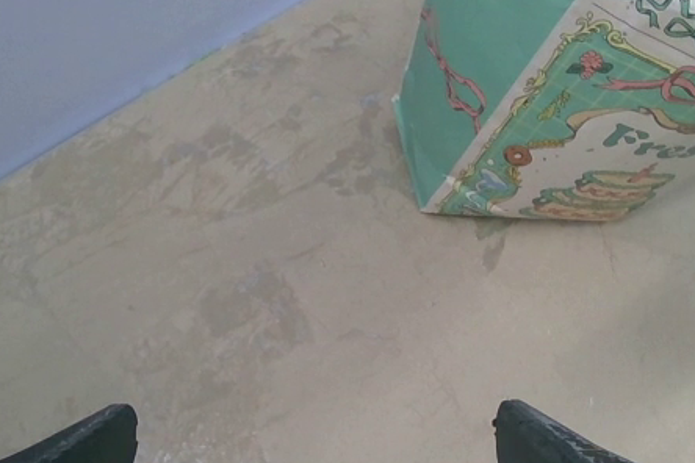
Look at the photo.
The gripper's remaining advance to be level with the bag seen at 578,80 is 9.2 inches.
The left/right gap between the gripper fingers and the bag measures 5.4 inches right.
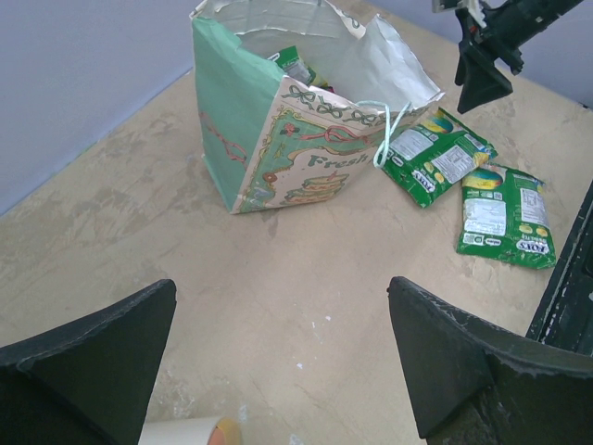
The gripper's remaining advance to be level with the bag seen at 287,141 is 9.9 inches.
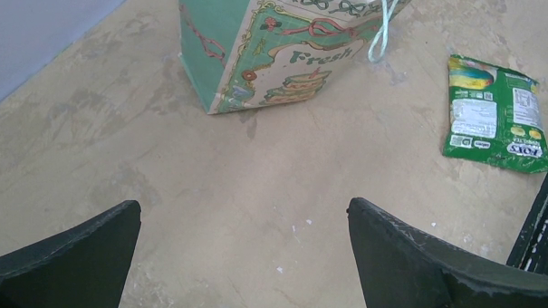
The gripper's remaining advance to be level with the bag seen at 267,33 is 9.7 inches.
